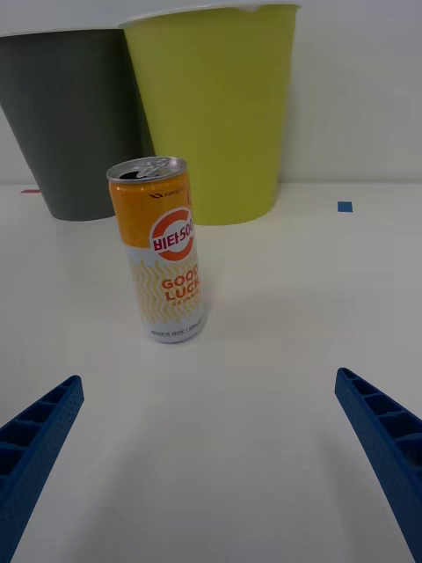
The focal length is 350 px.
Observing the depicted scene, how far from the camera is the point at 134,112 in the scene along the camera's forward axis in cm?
47.2

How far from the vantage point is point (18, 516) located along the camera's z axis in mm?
87

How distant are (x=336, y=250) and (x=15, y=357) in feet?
1.07

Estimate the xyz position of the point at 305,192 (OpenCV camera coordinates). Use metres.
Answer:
(0.151, -0.142, 0.532)

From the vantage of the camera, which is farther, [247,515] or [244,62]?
[244,62]

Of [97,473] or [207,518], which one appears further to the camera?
[97,473]

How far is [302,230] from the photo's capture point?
42.4 centimetres

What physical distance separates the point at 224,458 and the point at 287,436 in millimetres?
39

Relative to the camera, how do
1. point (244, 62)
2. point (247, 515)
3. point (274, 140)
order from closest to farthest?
1. point (247, 515)
2. point (244, 62)
3. point (274, 140)

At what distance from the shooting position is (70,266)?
39.6cm

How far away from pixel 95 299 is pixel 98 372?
0.10m

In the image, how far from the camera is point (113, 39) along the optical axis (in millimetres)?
403

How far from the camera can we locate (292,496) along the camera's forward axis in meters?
0.17

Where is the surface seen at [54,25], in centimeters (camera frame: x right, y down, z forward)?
(-24.0, -40.4, 53.5)

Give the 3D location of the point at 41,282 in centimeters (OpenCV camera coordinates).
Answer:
(-17.9, -0.1, 37.1)

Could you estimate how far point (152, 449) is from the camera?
20.1cm

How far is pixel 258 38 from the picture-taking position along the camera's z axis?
333mm

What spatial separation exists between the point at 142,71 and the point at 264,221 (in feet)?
0.74

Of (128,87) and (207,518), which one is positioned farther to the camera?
(128,87)

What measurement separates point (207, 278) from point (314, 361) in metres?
0.14

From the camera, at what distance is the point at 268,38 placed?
339mm

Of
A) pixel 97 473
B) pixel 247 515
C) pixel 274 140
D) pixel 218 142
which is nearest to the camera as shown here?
pixel 247 515

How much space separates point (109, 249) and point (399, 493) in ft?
1.27
